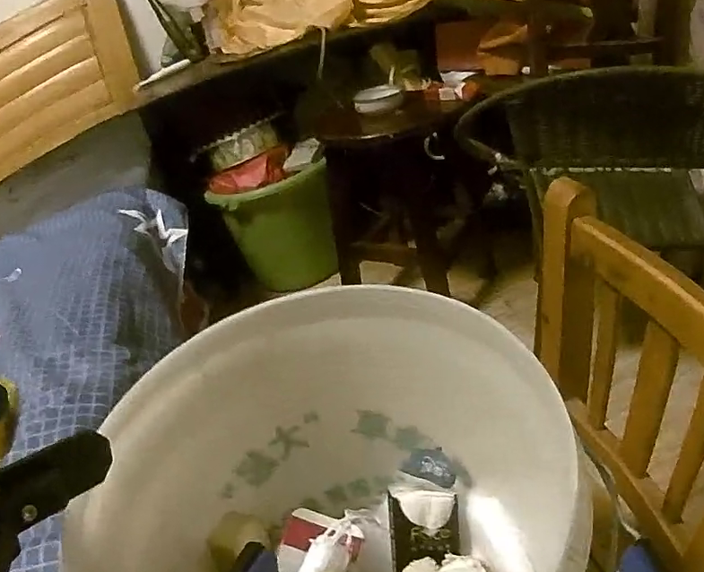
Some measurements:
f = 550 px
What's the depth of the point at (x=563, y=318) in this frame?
41.9 cm.
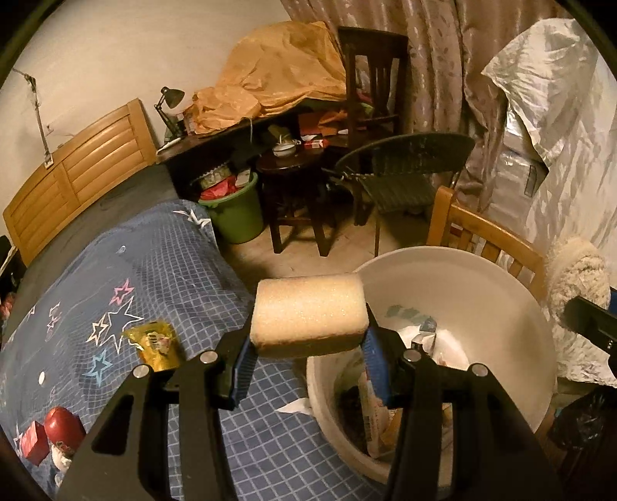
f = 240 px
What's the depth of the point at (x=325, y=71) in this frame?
93.6 cm.
